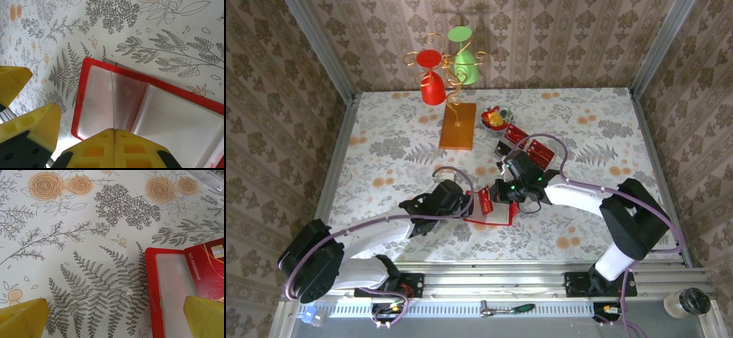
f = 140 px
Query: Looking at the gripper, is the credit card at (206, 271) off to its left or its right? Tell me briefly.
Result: Hmm, right.
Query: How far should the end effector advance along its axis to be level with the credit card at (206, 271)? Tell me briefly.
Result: Estimated 3.6 centimetres.
